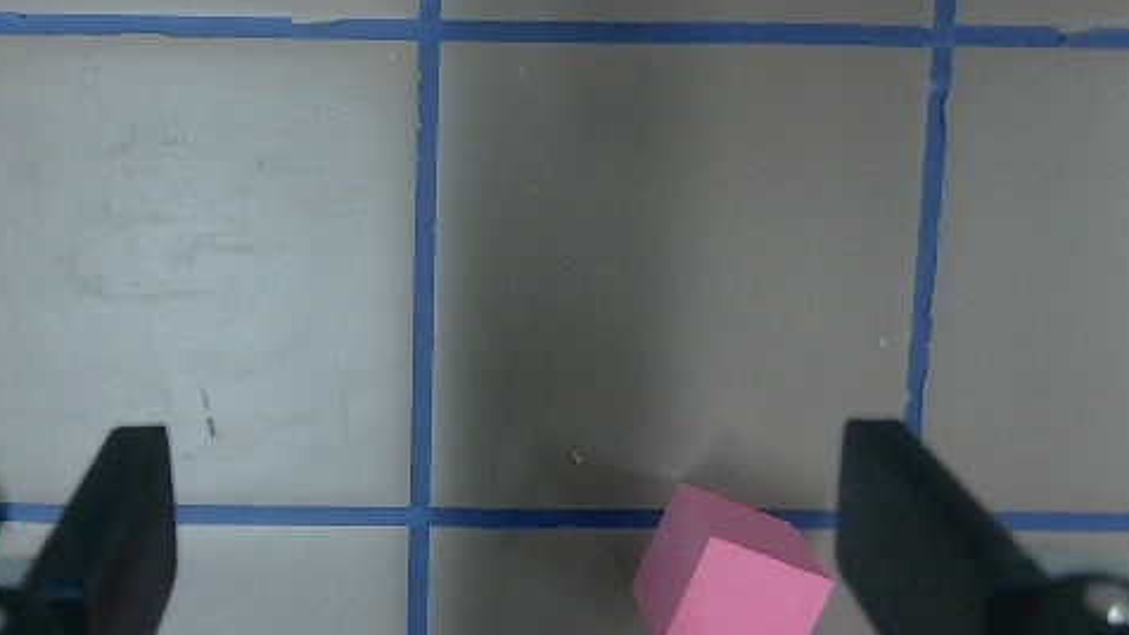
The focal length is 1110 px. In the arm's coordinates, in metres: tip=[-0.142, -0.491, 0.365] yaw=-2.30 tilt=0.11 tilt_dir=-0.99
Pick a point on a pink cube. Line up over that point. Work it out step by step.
Pink cube: pixel (729, 584)
Where the gripper would land: (446, 183)
Offset right in the image ≈ 0.118 m
Offset up in the image ≈ -0.171 m
Image right, in the arm's axes = (cos(yaw), sin(yaw)) = (cos(-2.30), sin(-2.30)) = (-0.666, -0.746)
Image up, in the arm's axes = (-sin(yaw), cos(yaw)) = (0.746, -0.666)
Move = offset right * image right + offset up * image up = 0.118 * (-0.666, -0.746) + (-0.171) * (0.746, -0.666) = (-0.206, 0.026) m
Goal = tip + move = (-0.142, -0.491) + (-0.206, 0.026) = (-0.348, -0.465) m
Distance to move = sqrt((-0.206)^2 + 0.026^2) = 0.208 m
Lined up to begin with (within 0.02 m)? 0.208 >= 0.02, so no
